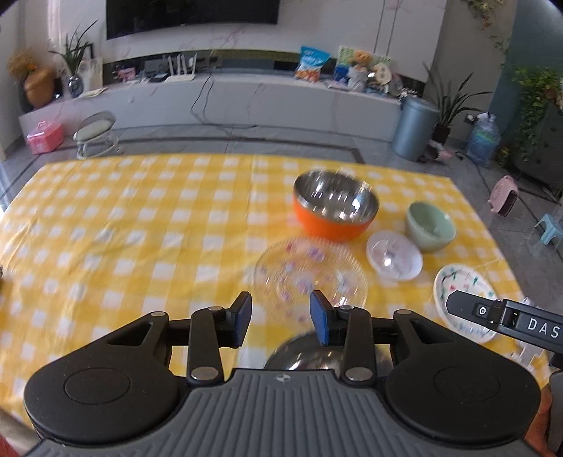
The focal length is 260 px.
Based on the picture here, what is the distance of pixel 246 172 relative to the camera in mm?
483

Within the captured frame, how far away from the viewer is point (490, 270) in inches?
14.68

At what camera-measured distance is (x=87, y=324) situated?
0.794 feet

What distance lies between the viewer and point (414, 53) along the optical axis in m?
1.323

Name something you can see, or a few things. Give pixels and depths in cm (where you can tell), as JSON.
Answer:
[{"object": "green bowl", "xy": [431, 225], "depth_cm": 40.0}, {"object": "orange bowl", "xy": [334, 206], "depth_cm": 38.2}, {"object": "shiny metal bowl", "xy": [303, 353]}, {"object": "clear glass plate", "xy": [311, 272]}, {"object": "small white bowl", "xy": [394, 256], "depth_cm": 37.1}, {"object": "desk", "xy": [123, 229], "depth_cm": 35.4}]

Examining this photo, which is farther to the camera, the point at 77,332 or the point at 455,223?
the point at 455,223

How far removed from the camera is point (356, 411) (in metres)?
0.046

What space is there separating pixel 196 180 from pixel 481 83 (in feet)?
7.530

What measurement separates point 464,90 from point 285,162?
1.898 metres

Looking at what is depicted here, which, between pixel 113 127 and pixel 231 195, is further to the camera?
pixel 113 127

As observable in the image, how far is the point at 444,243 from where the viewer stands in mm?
346

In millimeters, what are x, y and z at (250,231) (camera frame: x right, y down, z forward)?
(-46, -6, 379)

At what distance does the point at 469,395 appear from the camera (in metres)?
0.042

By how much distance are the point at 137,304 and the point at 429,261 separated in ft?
1.389

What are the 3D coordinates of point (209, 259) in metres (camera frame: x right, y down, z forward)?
(-0.095, 0.031, 0.335)

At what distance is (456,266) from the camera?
355 millimetres

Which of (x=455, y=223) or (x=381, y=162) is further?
(x=381, y=162)

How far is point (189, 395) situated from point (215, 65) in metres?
1.833
